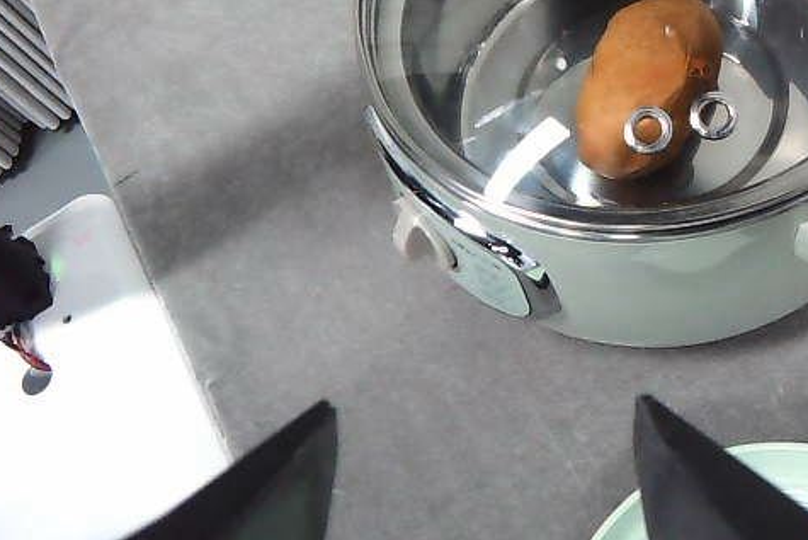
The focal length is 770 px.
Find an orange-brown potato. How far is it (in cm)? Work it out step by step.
Location: (659, 50)
Endpoints: (595, 57), (689, 108)
Apparent size = √((689 - 595)² + (108 - 57)²) = 107 px
Physical size ≈ 4.7 cm
Depth = focal length · physical size / apparent size = 770 · 4.7 / 107 = 33.8 cm
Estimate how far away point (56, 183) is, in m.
1.583
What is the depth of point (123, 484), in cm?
41.1
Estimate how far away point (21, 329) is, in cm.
46.8
